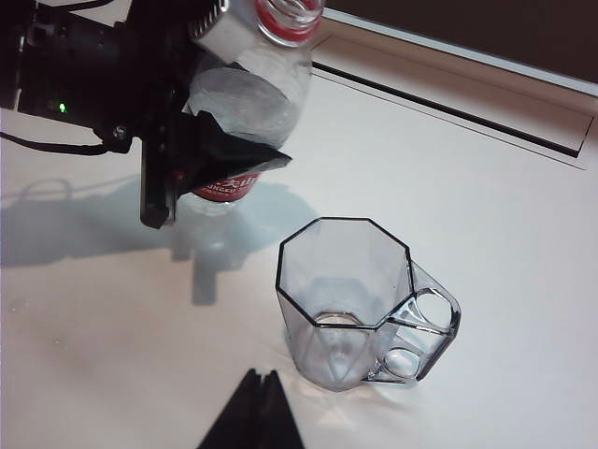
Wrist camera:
I need to center on the grey-tinted faceted mug. Shift left or right?
Answer:
Right, as far as I can tell.
How far ahead, along the approach direction, is the grey-tinted faceted mug from the gripper fingers?
Answer:
Something like 7.0 in.
